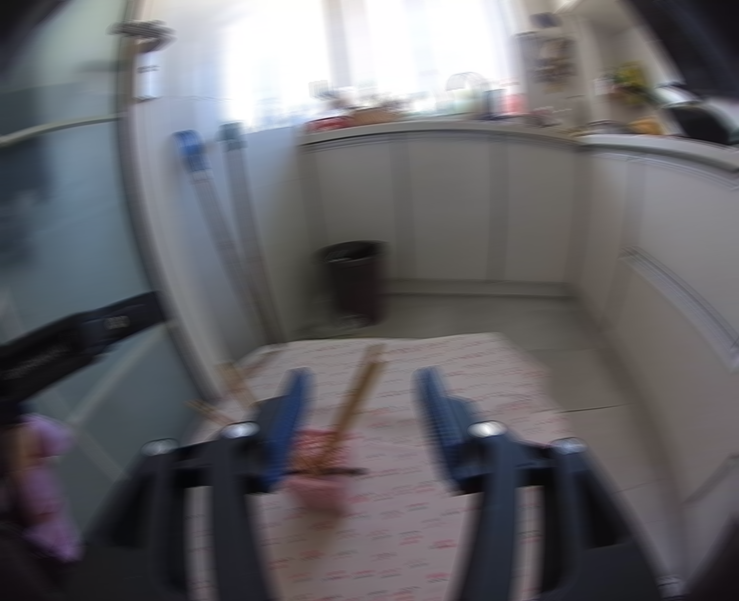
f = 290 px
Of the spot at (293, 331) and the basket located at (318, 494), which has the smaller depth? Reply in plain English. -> I'd say the basket located at (318, 494).
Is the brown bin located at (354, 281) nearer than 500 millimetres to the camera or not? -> no
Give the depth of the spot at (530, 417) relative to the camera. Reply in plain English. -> It's roughly 380 millimetres from the lens.
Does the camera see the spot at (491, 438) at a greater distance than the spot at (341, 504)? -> no
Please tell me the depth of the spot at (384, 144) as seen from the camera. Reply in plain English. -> Somewhere near 1004 millimetres.
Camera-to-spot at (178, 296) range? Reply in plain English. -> That's 414 millimetres.
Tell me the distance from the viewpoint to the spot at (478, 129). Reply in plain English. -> Somewhere near 879 millimetres.
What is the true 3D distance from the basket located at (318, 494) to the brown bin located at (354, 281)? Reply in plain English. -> About 813 millimetres apart.
